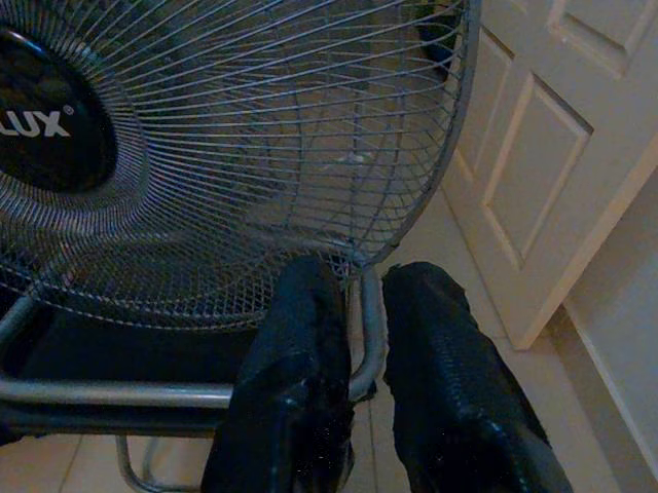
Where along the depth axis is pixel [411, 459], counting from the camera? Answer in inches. 2.6
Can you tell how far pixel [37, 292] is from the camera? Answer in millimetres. 319
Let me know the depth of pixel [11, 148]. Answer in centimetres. 21.0
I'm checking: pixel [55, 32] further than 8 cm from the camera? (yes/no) yes
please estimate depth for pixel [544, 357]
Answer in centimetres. 84.4
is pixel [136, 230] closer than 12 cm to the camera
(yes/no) no
